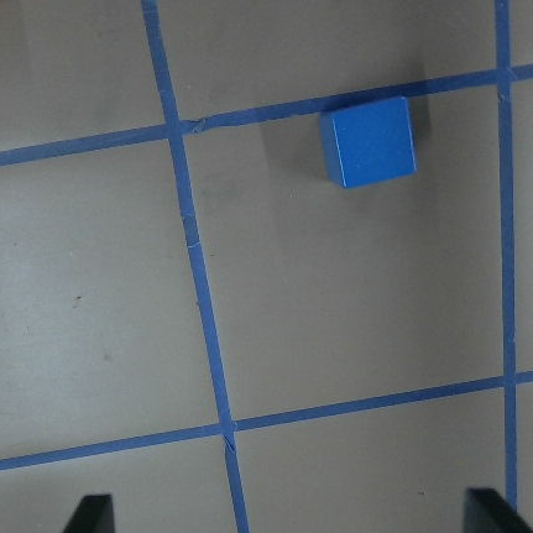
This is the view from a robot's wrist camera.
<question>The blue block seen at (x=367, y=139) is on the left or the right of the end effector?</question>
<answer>right</answer>
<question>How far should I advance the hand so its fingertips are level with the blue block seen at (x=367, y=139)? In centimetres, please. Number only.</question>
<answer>22.6</answer>
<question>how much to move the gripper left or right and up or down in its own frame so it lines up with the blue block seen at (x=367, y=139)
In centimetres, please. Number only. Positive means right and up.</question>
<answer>[6.8, 13.5]</answer>
